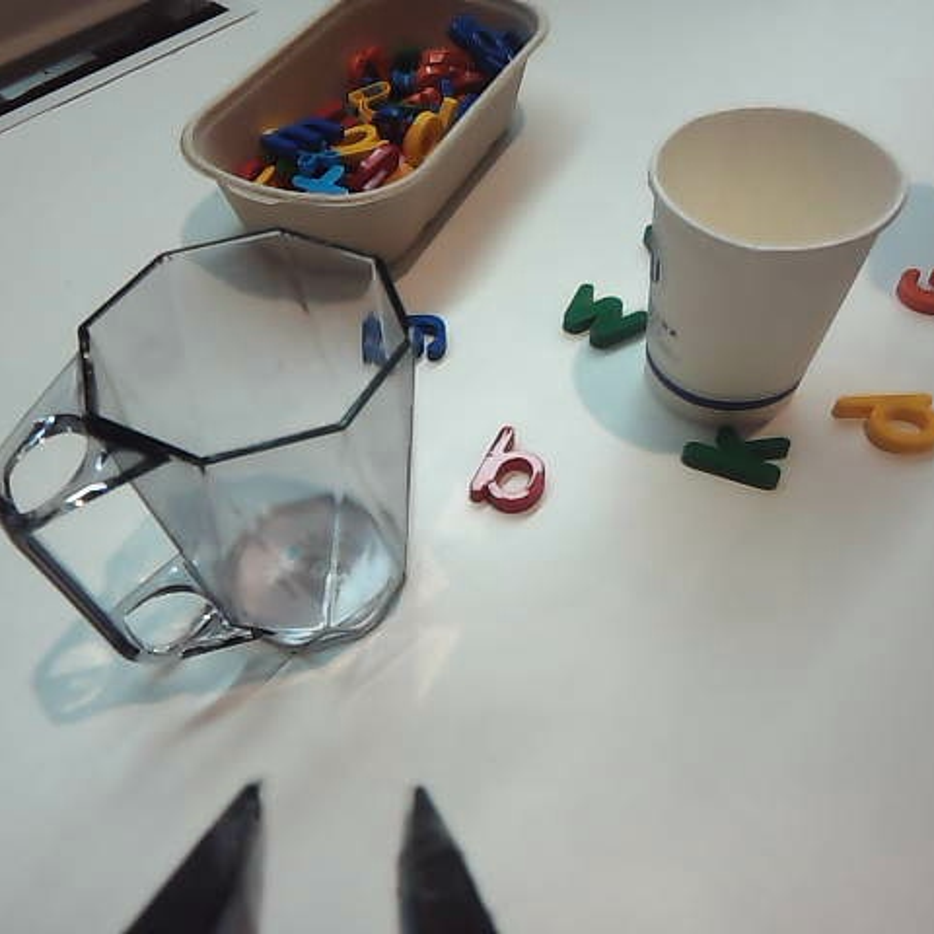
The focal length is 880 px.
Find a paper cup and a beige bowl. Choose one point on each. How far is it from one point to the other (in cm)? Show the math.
Paper cup: at (761, 255), depth ≈ 24.7 cm
Beige bowl: at (421, 205), depth ≈ 36.3 cm
Gap in the image plane ≈ 10.6 cm
Depth gap = 36.3 - 24.7 = 11.6 cm
Straight-line distance = sqrt(gap in the image plane^2 + depth gap^2) = sqrt(10.6^2 + 11.6^2) = 15.7 cm
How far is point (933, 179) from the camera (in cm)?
39.7
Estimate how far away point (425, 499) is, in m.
0.303
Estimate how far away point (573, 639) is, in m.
0.266
